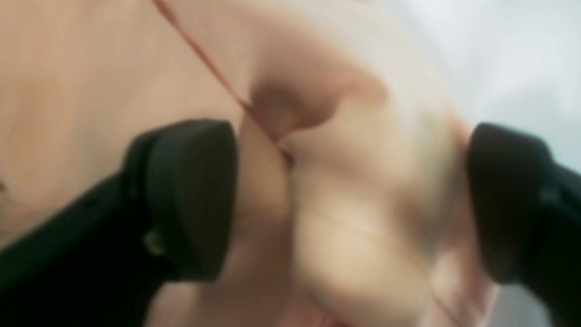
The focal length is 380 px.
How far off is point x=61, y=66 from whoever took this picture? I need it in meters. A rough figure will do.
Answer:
Maybe 0.14 meters.
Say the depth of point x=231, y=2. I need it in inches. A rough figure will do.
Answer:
Roughly 5 inches.
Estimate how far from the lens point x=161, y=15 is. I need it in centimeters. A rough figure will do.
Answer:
13 centimeters or so.
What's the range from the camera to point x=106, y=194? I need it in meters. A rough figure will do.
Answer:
Its depth is about 0.08 meters.
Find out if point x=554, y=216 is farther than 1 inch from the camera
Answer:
yes
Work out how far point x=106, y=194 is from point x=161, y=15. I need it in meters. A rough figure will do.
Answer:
Close to 0.07 meters.
